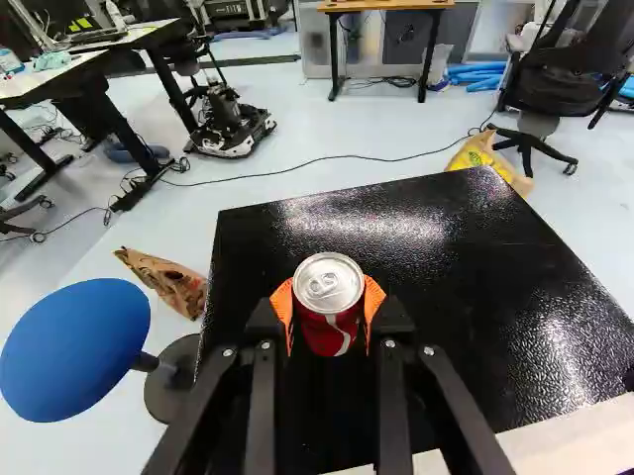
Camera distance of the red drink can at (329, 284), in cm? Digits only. 18.7
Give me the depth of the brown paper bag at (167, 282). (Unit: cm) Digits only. 93.7
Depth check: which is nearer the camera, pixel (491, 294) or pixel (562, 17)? pixel (491, 294)
